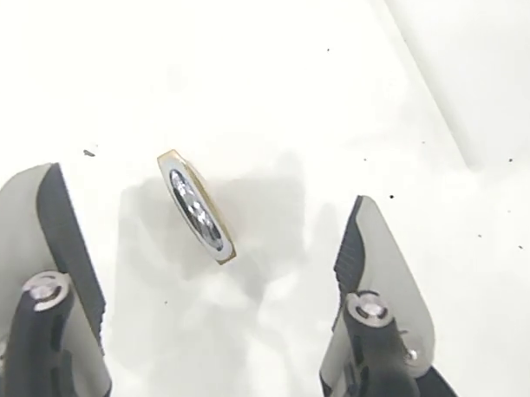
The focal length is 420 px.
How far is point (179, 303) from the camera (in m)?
0.18
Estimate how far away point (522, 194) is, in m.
0.19
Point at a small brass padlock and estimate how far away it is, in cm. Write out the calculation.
Pixel: (198, 209)
Opposite edges: (167, 152), (224, 261)
Span in the image = √((224 − 167)² + (261 − 152)²) = 123 px
True span ≈ 4.6 cm
Distance = focal length × true span ÷ span in the image = 420 × 4.6 ÷ 123 = 15.7 cm
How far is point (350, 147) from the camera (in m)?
0.18
